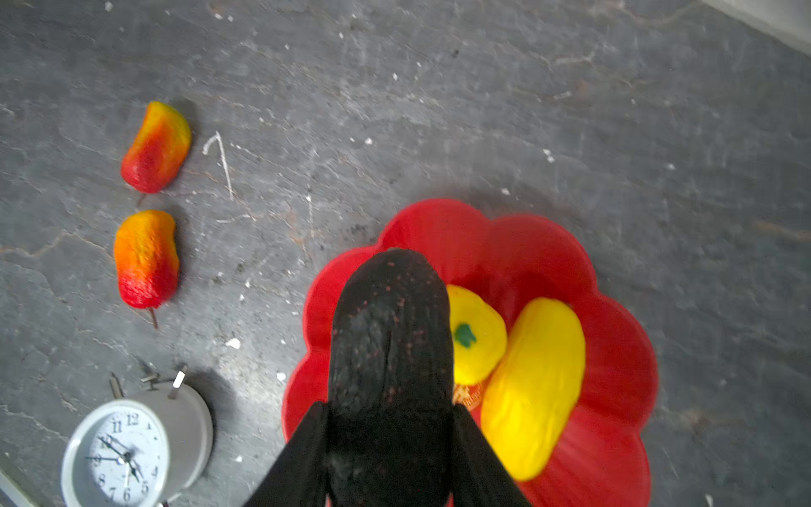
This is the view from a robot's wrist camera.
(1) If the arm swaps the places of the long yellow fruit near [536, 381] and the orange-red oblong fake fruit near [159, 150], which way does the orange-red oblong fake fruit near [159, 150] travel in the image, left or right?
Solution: right
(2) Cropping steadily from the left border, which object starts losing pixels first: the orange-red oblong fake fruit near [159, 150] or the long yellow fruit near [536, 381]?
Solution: the orange-red oblong fake fruit
